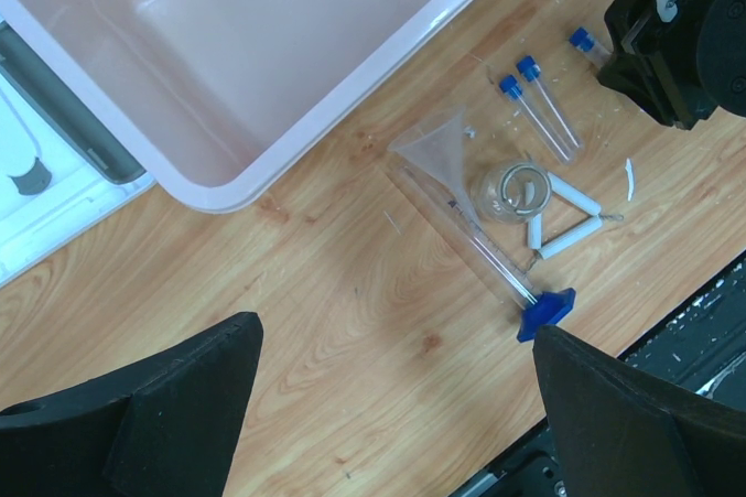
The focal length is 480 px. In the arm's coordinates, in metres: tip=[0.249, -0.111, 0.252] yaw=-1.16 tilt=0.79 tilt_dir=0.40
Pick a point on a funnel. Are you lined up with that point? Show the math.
Funnel: pixel (429, 146)
Where the gripper would land if lowered vertically: (396, 265)
Gap right in the image ≈ 0.021 m
Gap up in the image ≈ 0.088 m
Image right, in the arm's axes = (cos(yaw), sin(yaw)) = (cos(-1.16), sin(-1.16)) = (0.399, -0.917)
Image up, in the arm's axes = (-sin(yaw), cos(yaw)) = (0.917, 0.399)
Move = gap right × image right + gap up × image up = 0.021 × (0.399, -0.917) + 0.088 × (0.917, 0.399) = (0.089, 0.016) m
Goal = tip + move = (0.249, -0.111) + (0.089, 0.016) = (0.338, -0.095) m
Distance to move = √(0.089² + 0.016²) = 0.090 m
Lined up (within 0.02 m)? 0.090 ≥ 0.02, so no
